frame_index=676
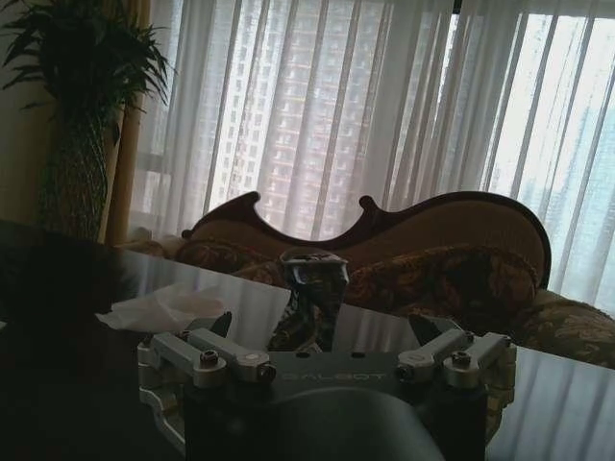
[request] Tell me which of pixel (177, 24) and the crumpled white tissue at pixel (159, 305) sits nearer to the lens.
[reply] The crumpled white tissue at pixel (159, 305)
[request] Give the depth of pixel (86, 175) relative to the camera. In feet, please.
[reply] About 6.2 ft
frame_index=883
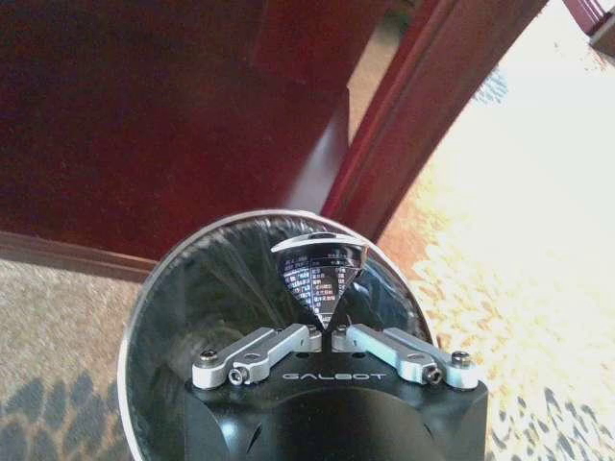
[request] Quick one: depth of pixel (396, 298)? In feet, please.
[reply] About 1.1 ft
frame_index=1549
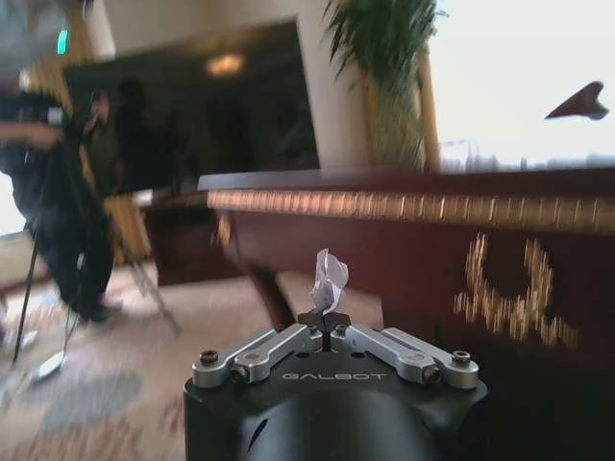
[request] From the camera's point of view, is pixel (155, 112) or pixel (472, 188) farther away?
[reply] Pixel (155, 112)
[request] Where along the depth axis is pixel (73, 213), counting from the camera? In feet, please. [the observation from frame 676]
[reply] About 6.3 ft
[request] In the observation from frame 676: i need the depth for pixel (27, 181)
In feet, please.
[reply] About 8.0 ft
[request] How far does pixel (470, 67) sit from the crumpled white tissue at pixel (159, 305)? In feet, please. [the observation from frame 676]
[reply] About 7.5 ft
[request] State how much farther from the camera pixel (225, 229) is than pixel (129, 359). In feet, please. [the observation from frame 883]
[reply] About 0.2 ft
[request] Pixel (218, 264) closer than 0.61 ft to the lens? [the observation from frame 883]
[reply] No
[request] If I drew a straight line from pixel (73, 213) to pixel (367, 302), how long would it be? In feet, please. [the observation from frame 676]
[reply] About 5.1 ft
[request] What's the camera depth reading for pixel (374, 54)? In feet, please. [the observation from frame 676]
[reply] About 7.1 ft
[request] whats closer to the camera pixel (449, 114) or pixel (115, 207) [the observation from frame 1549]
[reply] Pixel (449, 114)
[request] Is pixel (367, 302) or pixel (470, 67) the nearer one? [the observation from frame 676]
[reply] Pixel (367, 302)
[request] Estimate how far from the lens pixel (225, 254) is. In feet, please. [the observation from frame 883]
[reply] About 1.0 ft
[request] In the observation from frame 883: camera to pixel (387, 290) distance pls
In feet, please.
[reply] About 1.1 ft
